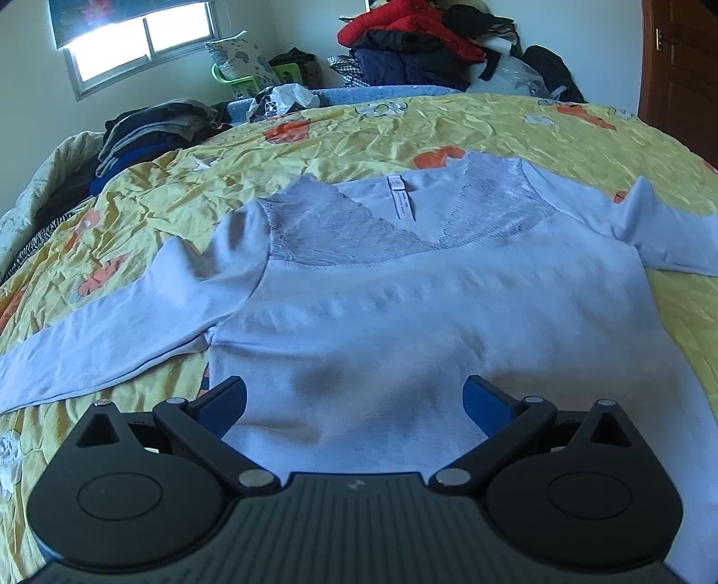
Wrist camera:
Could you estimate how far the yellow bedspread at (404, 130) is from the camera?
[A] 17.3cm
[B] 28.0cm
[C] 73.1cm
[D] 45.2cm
D
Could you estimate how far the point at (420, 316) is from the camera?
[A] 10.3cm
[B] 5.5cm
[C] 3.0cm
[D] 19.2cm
D
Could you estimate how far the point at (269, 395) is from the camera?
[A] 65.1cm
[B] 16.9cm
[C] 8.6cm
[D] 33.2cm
B
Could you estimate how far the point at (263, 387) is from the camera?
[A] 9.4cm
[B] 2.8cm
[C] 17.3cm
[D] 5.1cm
C
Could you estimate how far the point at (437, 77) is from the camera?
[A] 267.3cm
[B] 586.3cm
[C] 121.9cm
C
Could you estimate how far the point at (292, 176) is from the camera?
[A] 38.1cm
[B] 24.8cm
A
